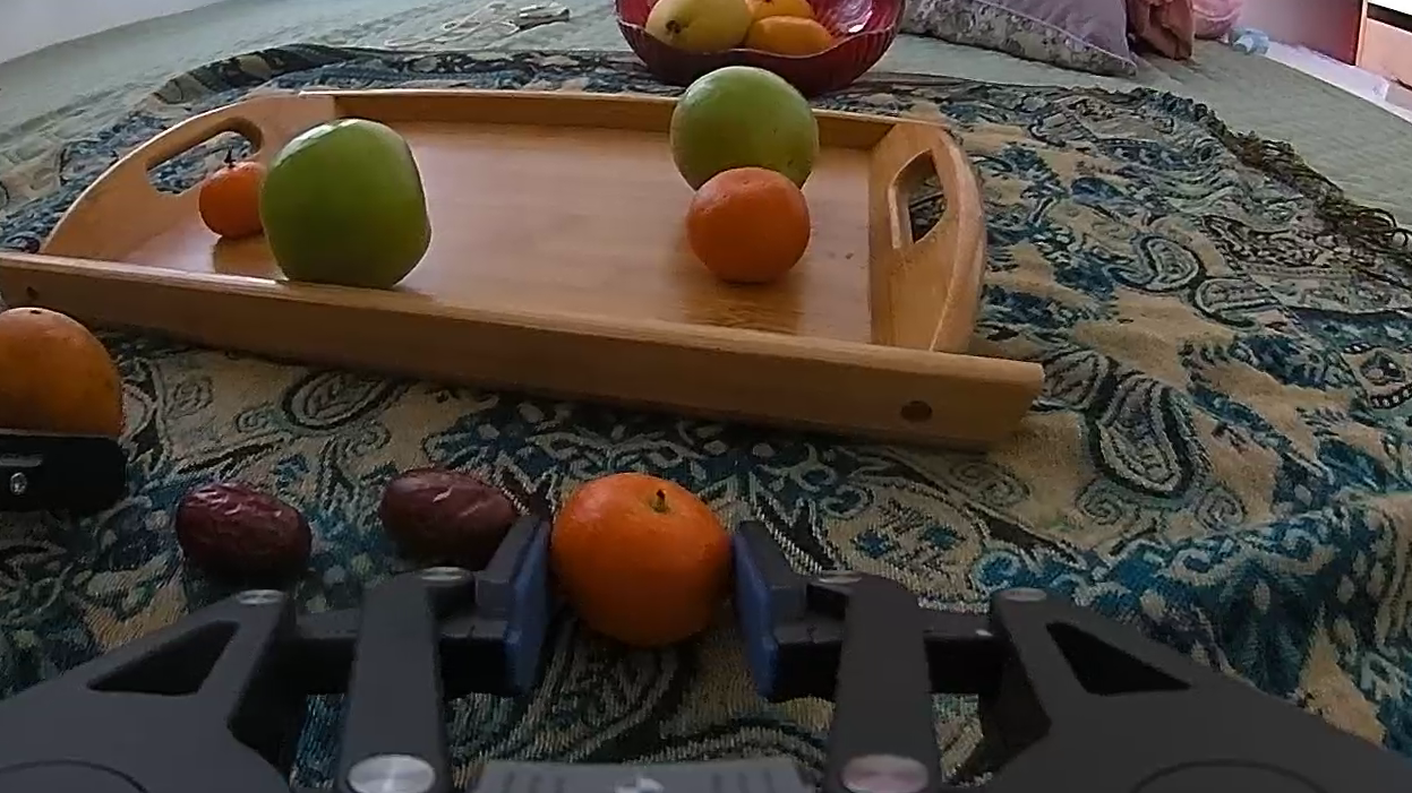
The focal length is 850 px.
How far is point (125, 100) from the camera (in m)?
0.671
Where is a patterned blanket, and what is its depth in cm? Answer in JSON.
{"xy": [1220, 404], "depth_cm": 21.3}
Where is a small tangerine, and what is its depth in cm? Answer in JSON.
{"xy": [642, 559], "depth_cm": 12.7}
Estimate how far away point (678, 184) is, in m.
0.361
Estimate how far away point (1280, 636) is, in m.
0.128
